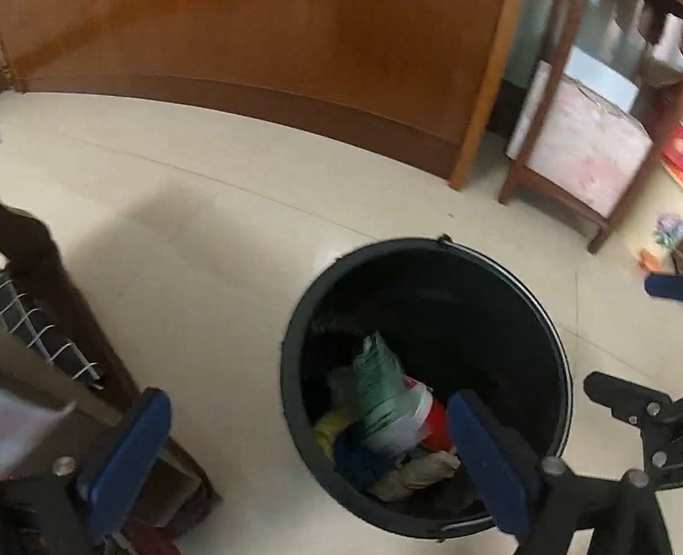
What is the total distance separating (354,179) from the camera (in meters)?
0.760

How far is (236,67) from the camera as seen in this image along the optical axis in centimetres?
75.6

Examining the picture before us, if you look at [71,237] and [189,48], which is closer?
[71,237]

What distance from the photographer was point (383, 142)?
782mm

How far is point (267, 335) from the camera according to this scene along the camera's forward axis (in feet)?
1.682

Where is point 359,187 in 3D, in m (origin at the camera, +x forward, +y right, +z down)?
(0.742, 0.041, -0.194)

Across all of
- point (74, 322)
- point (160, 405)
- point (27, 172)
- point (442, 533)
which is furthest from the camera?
point (27, 172)

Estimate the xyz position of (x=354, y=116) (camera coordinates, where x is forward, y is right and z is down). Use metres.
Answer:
(0.759, 0.037, -0.377)

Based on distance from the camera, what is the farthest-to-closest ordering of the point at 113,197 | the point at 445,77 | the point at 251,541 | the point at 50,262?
1. the point at 113,197
2. the point at 445,77
3. the point at 50,262
4. the point at 251,541

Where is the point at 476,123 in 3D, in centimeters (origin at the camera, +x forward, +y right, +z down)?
(63.2, 28.3, -31.6)

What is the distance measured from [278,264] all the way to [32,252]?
434mm

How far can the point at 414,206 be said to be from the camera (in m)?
0.726

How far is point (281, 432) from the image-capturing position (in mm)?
430

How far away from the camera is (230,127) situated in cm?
85.6

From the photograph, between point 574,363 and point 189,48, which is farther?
point 189,48

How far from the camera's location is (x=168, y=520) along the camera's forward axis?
0.832 feet

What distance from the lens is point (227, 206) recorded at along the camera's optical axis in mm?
670

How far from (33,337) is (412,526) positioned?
0.493m

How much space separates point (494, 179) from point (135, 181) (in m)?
0.903

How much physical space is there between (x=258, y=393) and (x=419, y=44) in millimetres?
682

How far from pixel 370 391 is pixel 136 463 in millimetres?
315

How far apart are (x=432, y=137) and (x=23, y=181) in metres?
1.154

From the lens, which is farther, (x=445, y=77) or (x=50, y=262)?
(x=445, y=77)
